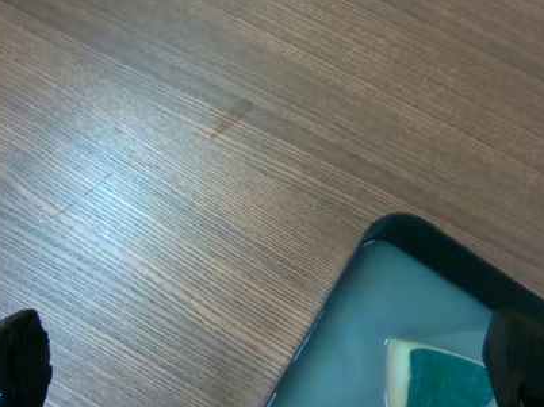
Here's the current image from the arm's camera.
Q1. Tell me the sideways offset of the green sponge located at column 439, row 388 relative to the end effector.
(A) right 3.5 in
(B) left 3.5 in
A1. (A)

Q2. The green sponge located at column 439, row 388 relative to the end effector axis, up/down, as seen from the wrist camera?
(A) up 4.9 in
(B) down 4.9 in
A2. (B)

Q3. How far should I advance the hand so its fingertips are level with the green sponge located at column 439, row 388?
(A) 1.9 in
(B) 3.3 in
(C) 0.6 in
(D) 1.1 in
A3. (B)

